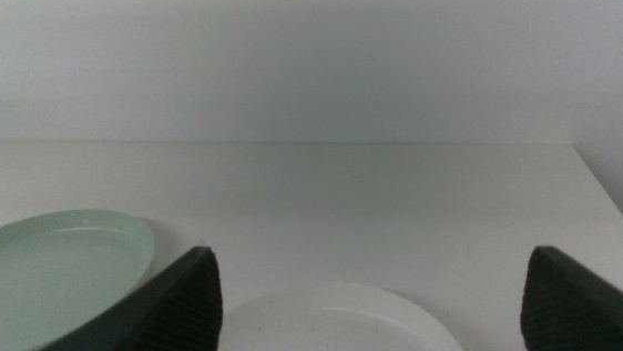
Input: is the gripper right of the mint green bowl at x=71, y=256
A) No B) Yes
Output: B)
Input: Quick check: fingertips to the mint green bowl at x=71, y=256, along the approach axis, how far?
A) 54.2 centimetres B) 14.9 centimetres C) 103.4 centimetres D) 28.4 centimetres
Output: D)
